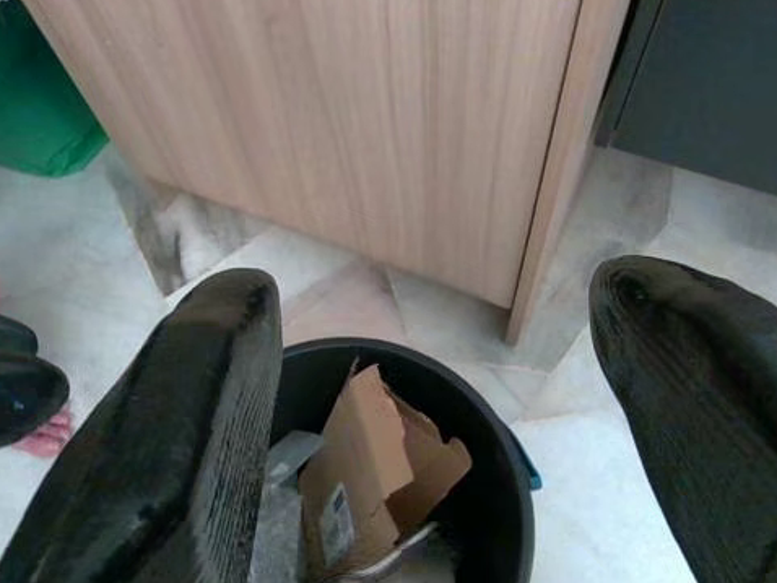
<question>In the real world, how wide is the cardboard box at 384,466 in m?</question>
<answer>0.102 m</answer>
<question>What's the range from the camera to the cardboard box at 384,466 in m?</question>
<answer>0.475 m</answer>
